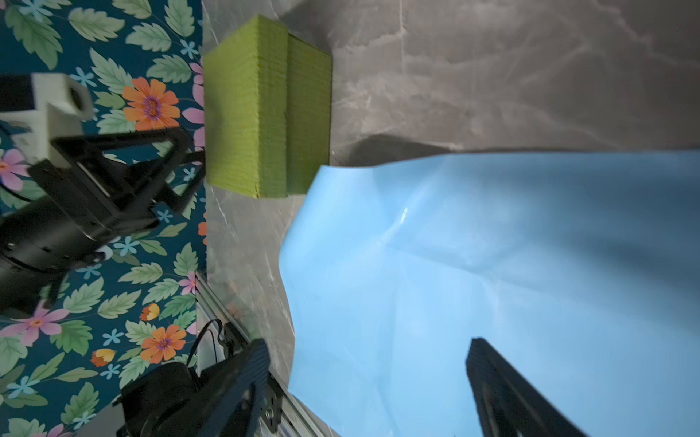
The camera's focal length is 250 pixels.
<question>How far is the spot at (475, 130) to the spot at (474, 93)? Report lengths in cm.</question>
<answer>Roughly 2.2 cm.</answer>
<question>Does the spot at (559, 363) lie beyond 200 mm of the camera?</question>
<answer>no</answer>
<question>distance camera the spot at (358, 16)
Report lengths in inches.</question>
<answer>I'd estimate 8.5 in.</answer>
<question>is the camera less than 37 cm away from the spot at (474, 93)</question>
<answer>yes</answer>
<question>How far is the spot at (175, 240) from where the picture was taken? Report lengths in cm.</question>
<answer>It's roughly 57.5 cm from the lens.</answer>
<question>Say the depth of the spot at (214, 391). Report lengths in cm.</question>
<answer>It's 6.8 cm away.</answer>
